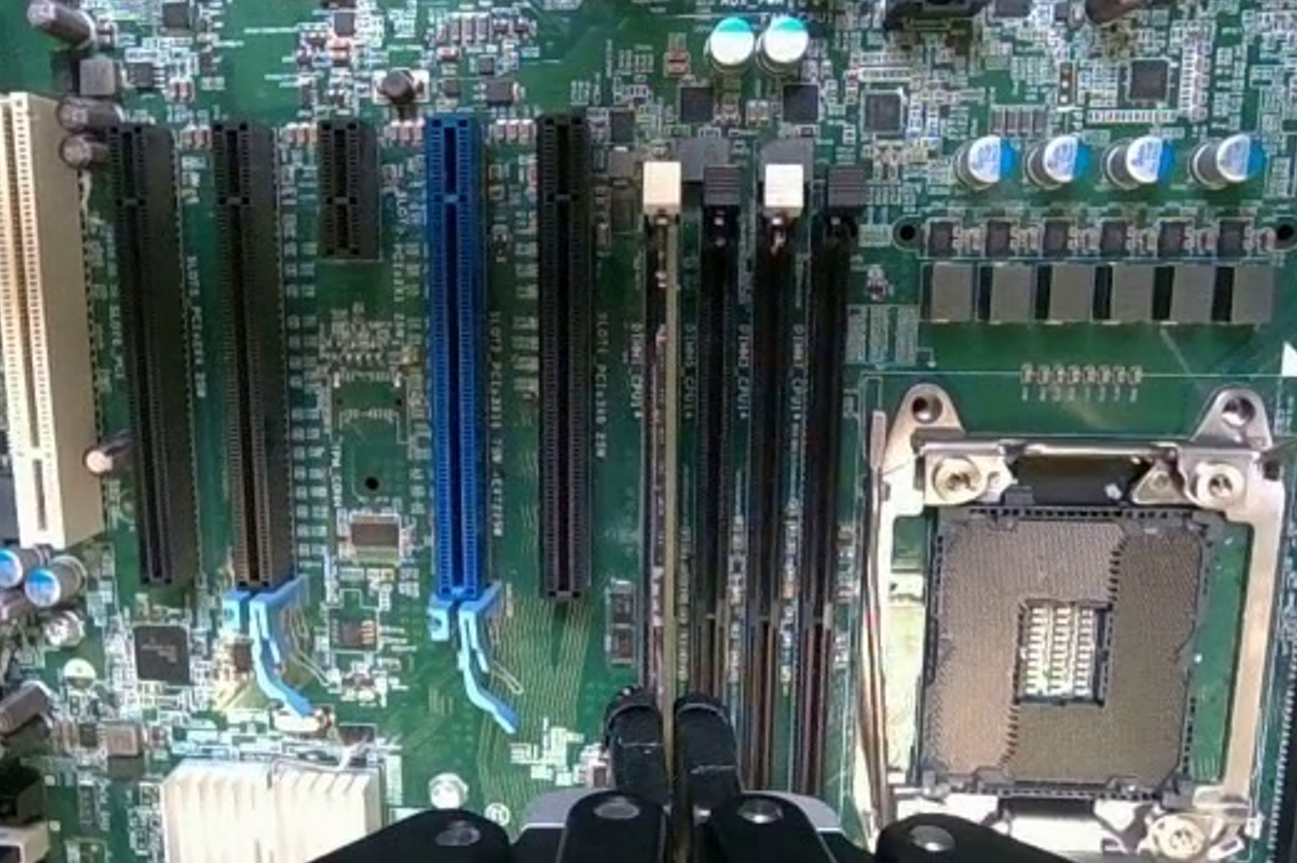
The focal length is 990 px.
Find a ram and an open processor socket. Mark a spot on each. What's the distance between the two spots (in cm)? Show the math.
Ram: pixel (662, 452), depth ≈ 18.8 cm
Open processor socket: pixel (1066, 639), depth ≈ 18.8 cm
Offset across the image ≈ 8.6 cm
Depth offset = 18.8 - 18.8 = 0.0 cm
Total distance = √(offset across the image² + depth offset²) = √(8.6² + 0.0²) = 8.6 cm
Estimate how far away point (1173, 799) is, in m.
0.188
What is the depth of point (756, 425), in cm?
18.5
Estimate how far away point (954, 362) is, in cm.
18.3
